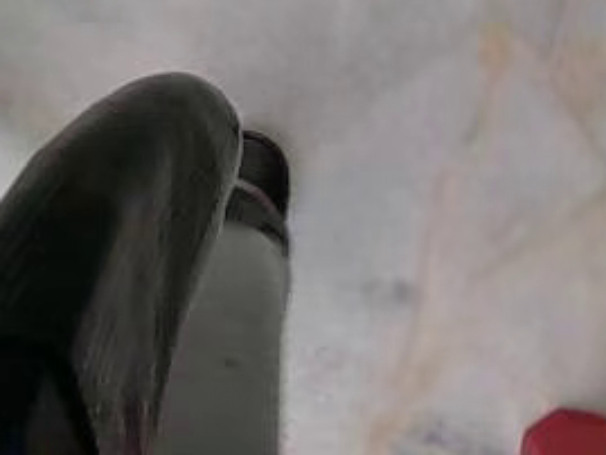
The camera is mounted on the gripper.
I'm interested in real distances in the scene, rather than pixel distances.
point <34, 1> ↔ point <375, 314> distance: 320 mm.
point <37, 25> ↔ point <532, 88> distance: 342 mm.
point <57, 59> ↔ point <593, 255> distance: 399 mm.
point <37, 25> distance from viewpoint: 611 mm.
